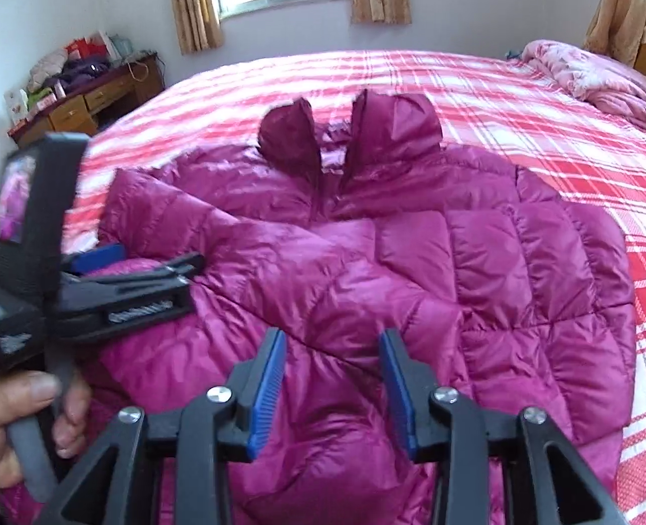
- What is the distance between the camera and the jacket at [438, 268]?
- ~6.2 inches
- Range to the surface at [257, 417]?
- ~3.0 inches
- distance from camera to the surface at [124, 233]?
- ~8.4 inches
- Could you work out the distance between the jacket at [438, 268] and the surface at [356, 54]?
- ~41.7 inches
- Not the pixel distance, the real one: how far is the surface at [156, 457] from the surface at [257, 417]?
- ~1.3 inches
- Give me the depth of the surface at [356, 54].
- ~35.7 inches
